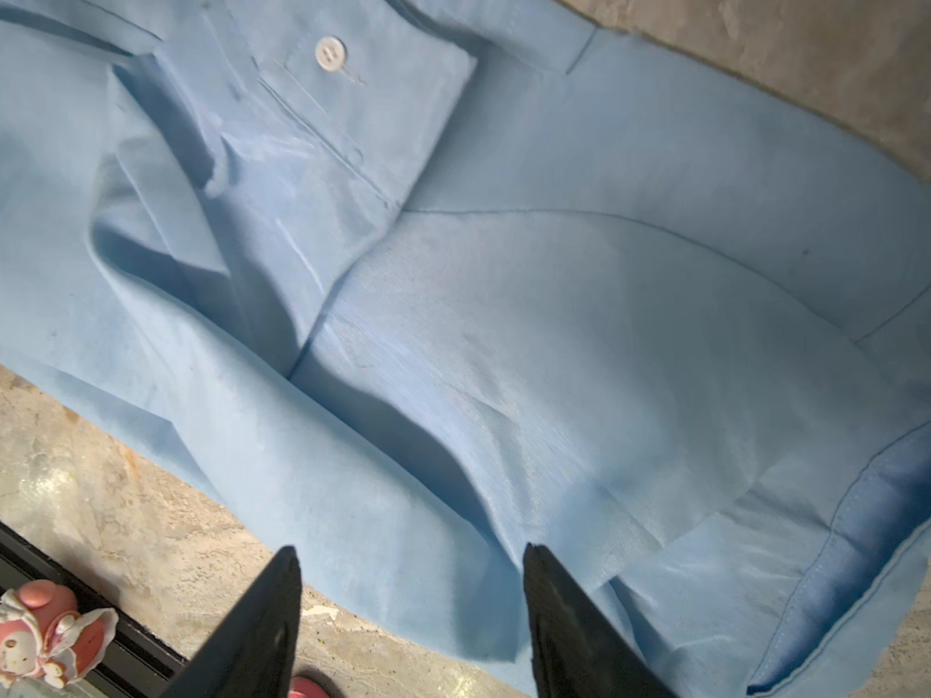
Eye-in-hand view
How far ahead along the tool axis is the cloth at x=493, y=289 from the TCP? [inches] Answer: It's 4 inches.
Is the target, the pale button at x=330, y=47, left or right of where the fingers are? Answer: I'd say left.
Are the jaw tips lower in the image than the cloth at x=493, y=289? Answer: Yes.
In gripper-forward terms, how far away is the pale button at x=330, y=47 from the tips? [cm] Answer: Close to 13 centimeters.
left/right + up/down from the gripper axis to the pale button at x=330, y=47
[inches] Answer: Move 1 inch left and 5 inches up.
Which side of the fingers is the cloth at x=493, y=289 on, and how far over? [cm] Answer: Just about 4 centimeters right.
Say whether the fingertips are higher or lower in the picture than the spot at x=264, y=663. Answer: The fingertips are higher in the picture.
